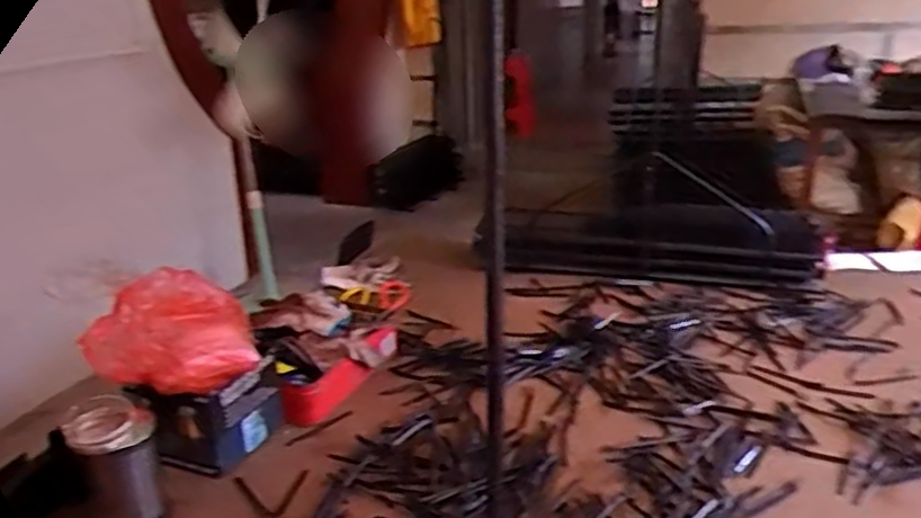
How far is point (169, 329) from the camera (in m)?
0.817
